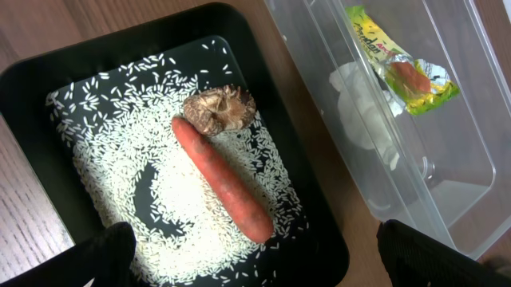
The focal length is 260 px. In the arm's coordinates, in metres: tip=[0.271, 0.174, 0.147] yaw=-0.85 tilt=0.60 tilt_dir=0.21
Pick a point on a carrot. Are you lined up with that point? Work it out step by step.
Carrot: pixel (223, 183)
Where the gripper would land if lowered vertically: (203, 189)
Error right in the picture: about 0.014 m
Error up in the picture: about 0.007 m
Picture right, in the arm's axes = (cos(yaw), sin(yaw)) = (cos(-0.85), sin(-0.85)) = (0.660, -0.751)
Picture up, in the arm's axes = (-sin(yaw), cos(yaw)) = (0.751, 0.660)
Move = error right * picture right + error up * picture up = 0.014 * (0.660, -0.751) + 0.007 * (0.751, 0.660) = (0.014, -0.006) m
Target = tip + move = (0.271, 0.174) + (0.014, -0.006) = (0.285, 0.168) m
Length of the move = sqrt(0.014^2 + (-0.006)^2) = 0.015 m
Lined up (within 0.02 m)? 0.015 < 0.02, so yes
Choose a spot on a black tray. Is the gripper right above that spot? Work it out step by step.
Black tray: pixel (32, 80)
Where the gripper would land if lowered vertically: (203, 189)
Error right in the picture: about -0.129 m
Error up in the picture: about 0.084 m
Picture right, in the arm's axes = (cos(yaw), sin(yaw)) = (cos(-0.85), sin(-0.85)) = (0.660, -0.751)
Picture up, in the arm's axes = (-sin(yaw), cos(yaw)) = (0.751, 0.660)
Move = error right * picture right + error up * picture up = -0.129 * (0.660, -0.751) + 0.084 * (0.751, 0.660) = (-0.022, 0.152) m
Target = tip + move = (0.271, 0.174) + (-0.022, 0.152) = (0.249, 0.326) m
Length of the move = sqrt((-0.022)^2 + 0.152^2) = 0.154 m
Lined up (within 0.02 m)? 0.154 >= 0.02, so no
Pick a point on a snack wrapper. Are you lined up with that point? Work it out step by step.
Snack wrapper: pixel (407, 76)
Where the gripper would land if lowered vertically: (203, 189)
Error right in the picture: about 0.175 m
Error up in the picture: about 0.105 m
Picture right, in the arm's axes = (cos(yaw), sin(yaw)) = (cos(-0.85), sin(-0.85)) = (0.660, -0.751)
Picture up, in the arm's axes = (-sin(yaw), cos(yaw)) = (0.751, 0.660)
Move = error right * picture right + error up * picture up = 0.175 * (0.660, -0.751) + 0.105 * (0.751, 0.660) = (0.194, -0.062) m
Target = tip + move = (0.271, 0.174) + (0.194, -0.062) = (0.465, 0.112) m
Length of the move = sqrt(0.194^2 + (-0.062)^2) = 0.204 m
Lined up (within 0.02 m)? 0.204 >= 0.02, so no
